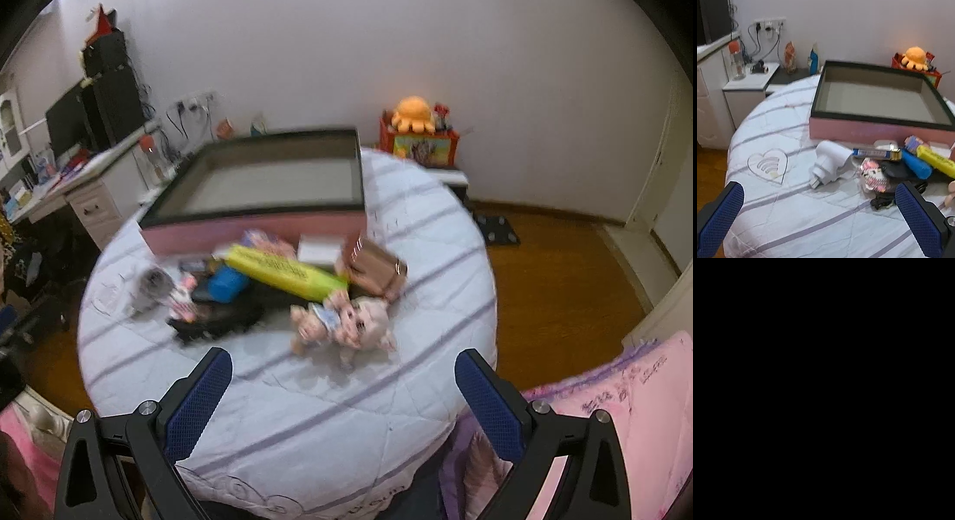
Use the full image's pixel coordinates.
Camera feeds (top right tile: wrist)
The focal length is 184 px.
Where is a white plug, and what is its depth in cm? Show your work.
Location: (829, 159)
Opposite edges: (824, 184), (836, 143)
Apparent size = sqrt((836 - 824)^2 + (184 - 143)^2) = 43 px
Real size: about 5.9 cm
Depth = focal length * real size / apparent size = 184 * 5.9 / 43 = 25.2 cm
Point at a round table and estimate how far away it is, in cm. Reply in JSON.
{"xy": [822, 226], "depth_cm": 20.2}
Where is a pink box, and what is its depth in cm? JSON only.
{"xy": [881, 110], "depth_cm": 38.2}
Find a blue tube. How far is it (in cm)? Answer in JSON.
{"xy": [916, 164], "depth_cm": 21.4}
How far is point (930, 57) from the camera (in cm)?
107.8
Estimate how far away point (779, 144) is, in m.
0.307
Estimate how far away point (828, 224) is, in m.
0.204
